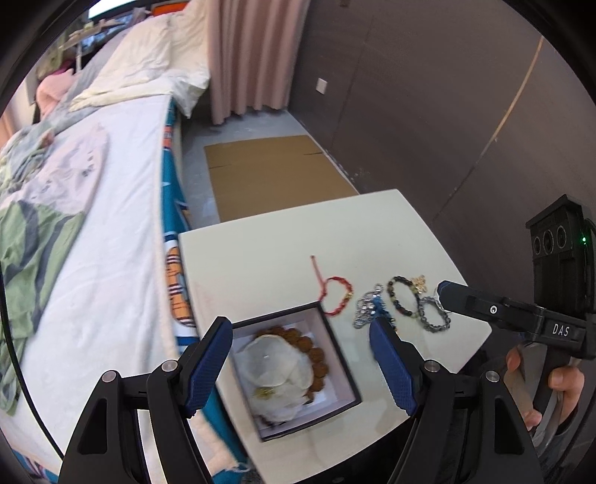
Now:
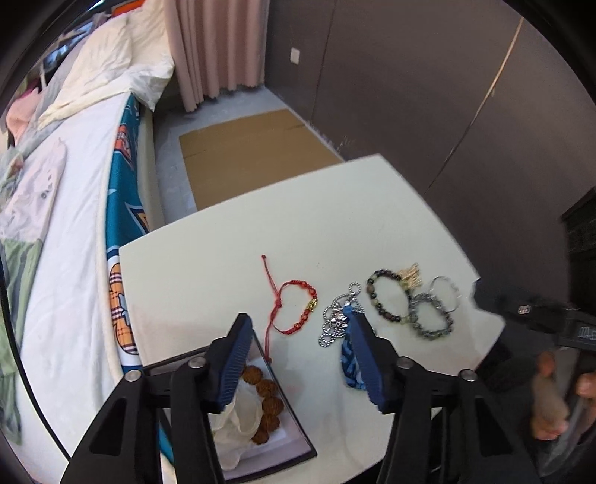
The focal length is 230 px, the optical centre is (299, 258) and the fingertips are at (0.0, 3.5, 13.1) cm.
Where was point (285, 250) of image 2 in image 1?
[326, 255]
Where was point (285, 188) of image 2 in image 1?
[326, 208]
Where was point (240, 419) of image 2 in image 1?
[300, 375]
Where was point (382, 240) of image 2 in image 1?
[399, 255]
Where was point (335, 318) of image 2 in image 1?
[365, 307]
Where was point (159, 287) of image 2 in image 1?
[221, 271]
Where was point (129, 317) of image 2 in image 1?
[190, 293]
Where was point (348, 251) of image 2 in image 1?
[374, 260]
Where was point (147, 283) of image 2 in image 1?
[209, 266]
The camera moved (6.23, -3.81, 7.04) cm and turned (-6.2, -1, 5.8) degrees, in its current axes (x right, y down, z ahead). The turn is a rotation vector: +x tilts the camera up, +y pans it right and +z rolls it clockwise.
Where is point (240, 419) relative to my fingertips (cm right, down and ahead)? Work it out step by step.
Match in image 1: (300, 375)
Lens distortion: too large to triangulate
Estimated depth ≈ 15.2 cm
Right of the camera ≈ -4.9 cm
Down from the camera ≈ 13.3 cm
Offset = (right, down, depth) - fingertips = (-4.9, 13.3, 15.2) - (0.0, 3.5, 13.1) = (-4.9, 9.8, 2.1) cm
Between the fingers? no
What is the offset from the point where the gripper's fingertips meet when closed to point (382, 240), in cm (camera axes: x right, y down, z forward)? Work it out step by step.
Match in image 1: (399, 255)
Lens distortion: too large to triangulate
Estimated depth ≈ 28.6 cm
Right of the camera ≈ 10.8 cm
Down from the camera ≈ -2.4 cm
Offset = (right, down, depth) - fingertips = (10.8, -2.4, 28.6) - (0.0, 3.5, 13.1) = (10.8, -5.9, 15.5) cm
Between the fingers? no
